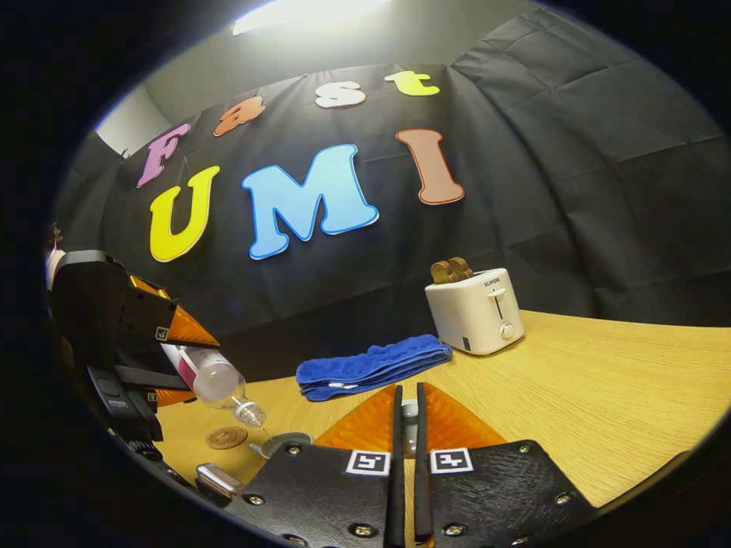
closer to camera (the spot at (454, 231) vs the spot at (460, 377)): spot at (460, 377)
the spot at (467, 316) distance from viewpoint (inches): 16
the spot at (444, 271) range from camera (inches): 20
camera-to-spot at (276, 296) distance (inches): 26
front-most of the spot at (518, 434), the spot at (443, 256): spot at (518, 434)
